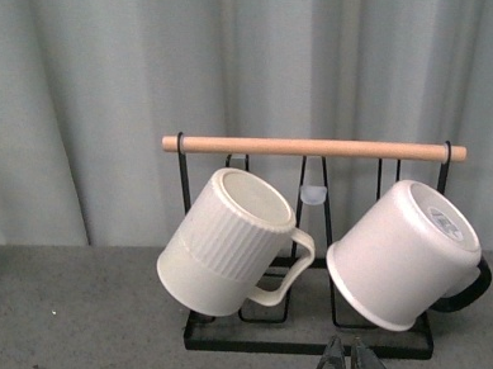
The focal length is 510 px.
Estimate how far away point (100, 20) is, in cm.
46.4
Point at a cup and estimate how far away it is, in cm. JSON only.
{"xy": [238, 222], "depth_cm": 36.6}
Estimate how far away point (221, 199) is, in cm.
36.7
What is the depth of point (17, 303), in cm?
51.5
